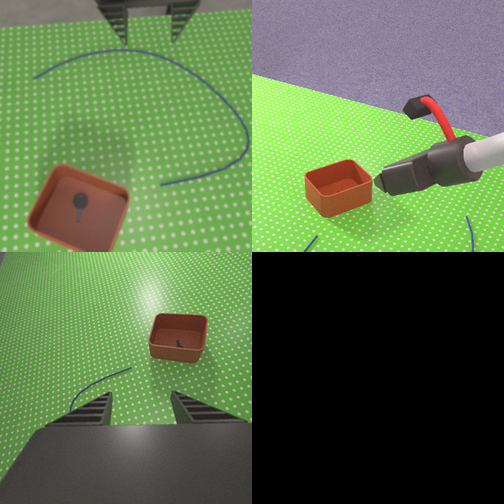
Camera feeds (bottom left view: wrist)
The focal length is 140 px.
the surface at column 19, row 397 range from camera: 0.394 m
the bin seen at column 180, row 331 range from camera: 0.356 m
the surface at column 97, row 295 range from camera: 0.501 m
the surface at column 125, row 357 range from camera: 0.367 m
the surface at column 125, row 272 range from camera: 0.523 m
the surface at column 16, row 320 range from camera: 0.548 m
